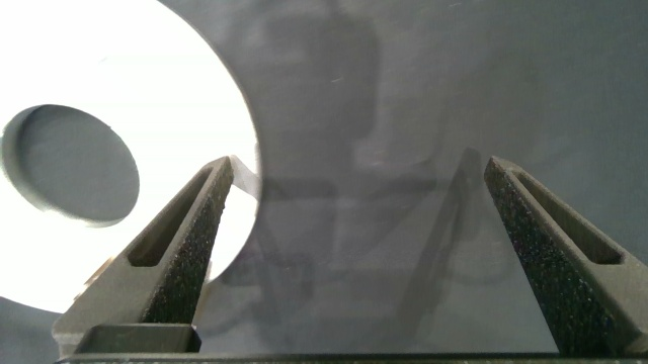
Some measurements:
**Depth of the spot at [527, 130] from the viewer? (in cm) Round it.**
Its depth is about 14 centimetres.

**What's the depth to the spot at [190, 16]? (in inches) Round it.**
Close to 5 inches.

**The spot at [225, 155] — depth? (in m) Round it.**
It's roughly 0.13 metres from the lens.

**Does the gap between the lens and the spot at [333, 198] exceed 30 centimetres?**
No

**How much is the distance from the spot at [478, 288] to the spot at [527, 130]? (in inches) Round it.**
Roughly 3 inches.

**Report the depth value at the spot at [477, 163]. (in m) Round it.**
It's about 0.15 metres away.

